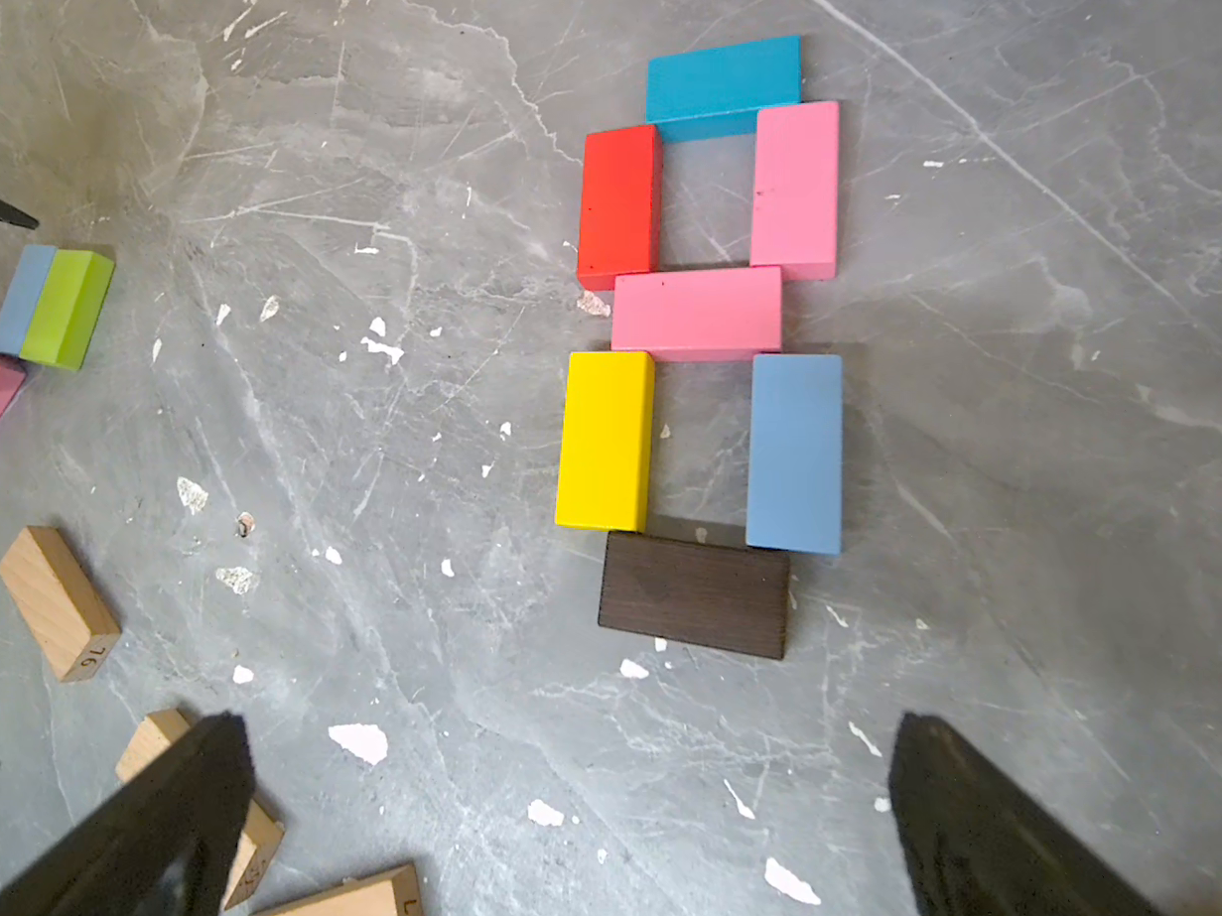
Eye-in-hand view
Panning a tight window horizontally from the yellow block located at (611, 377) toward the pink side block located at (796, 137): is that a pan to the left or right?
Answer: right
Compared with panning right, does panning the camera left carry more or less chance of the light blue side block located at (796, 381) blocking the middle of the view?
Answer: less
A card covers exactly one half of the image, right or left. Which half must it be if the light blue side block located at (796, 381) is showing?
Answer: left
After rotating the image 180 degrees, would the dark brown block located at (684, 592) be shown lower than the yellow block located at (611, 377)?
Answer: no
